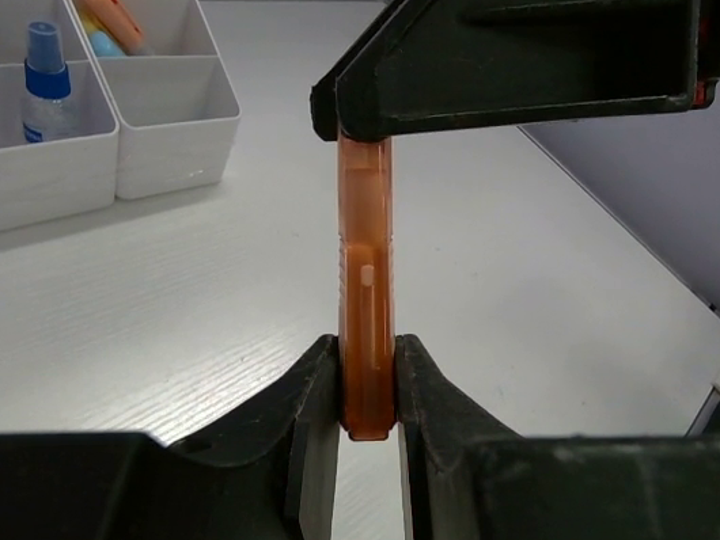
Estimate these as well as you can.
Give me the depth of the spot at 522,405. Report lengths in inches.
I'd say 16.9 inches.
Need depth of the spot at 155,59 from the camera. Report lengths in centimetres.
Around 38.6 centimetres.
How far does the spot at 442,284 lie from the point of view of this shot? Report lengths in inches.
Estimated at 19.0 inches.
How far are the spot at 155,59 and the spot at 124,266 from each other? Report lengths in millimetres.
Approximately 148 millimetres.
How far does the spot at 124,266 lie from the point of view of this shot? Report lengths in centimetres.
The camera is 37.8 centimetres from the spot at 124,266.
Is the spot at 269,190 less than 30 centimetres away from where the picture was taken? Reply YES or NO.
NO.
